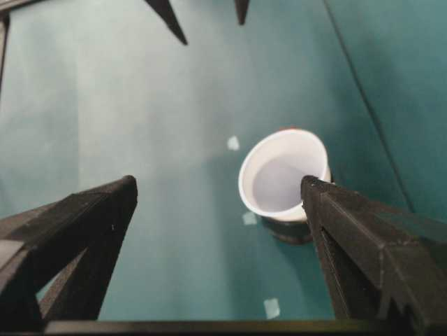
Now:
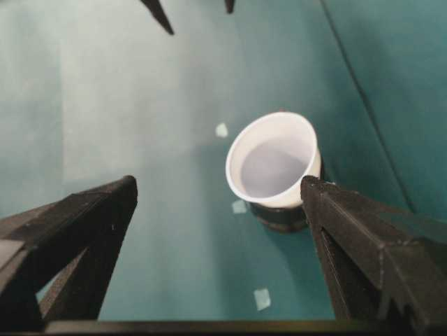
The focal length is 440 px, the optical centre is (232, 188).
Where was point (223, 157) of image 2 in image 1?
[236, 170]
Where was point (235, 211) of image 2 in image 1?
[245, 222]
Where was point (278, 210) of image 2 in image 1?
[288, 223]
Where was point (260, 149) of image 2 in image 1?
[271, 164]
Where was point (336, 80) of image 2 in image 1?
[346, 96]
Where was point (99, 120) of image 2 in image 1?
[114, 131]
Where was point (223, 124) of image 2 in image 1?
[234, 137]
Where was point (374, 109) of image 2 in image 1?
[382, 126]
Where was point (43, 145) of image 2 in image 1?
[59, 154]
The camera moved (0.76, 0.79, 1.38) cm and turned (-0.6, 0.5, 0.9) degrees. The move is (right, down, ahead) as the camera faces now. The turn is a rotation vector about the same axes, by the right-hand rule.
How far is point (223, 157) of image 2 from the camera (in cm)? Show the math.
Same point in image 1: (236, 170)
Lens distortion: small
Corrected for the turn = (236, 170) rotated by (0.6, -0.5, -0.9) degrees = (232, 165)
Parallax in x = 232 - 223 = 9 px, too small to triangulate
Depth by eye: about 46.6 cm
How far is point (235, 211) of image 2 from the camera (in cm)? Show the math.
Same point in image 1: (245, 222)
Lens distortion: small
Corrected for the turn = (245, 222) rotated by (0.6, -0.5, -0.9) degrees = (242, 217)
Parallax in x = 242 - 235 = 7 px, too small to triangulate
Depth by eye: about 43.7 cm
